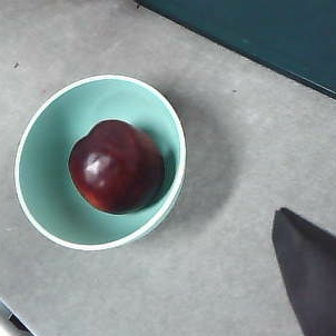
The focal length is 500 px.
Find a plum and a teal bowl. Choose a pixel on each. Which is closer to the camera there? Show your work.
Plum: at (117, 167), depth: about 32.0 cm
Teal bowl: at (40, 188), depth: about 36.7 cm
Depths: 32.0 < 36.7
Answer: plum
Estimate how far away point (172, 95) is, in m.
0.39
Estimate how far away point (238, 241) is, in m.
0.33
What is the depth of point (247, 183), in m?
0.34
